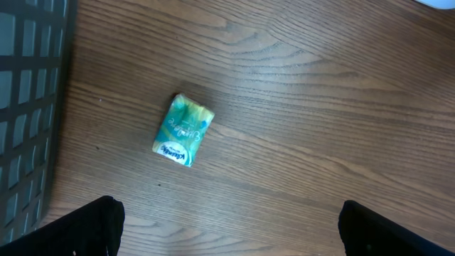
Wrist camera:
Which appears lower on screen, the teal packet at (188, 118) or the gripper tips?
the gripper tips
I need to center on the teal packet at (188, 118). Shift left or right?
left
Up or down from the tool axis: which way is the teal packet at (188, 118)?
down
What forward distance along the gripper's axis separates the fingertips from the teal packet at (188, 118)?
0.171 meters
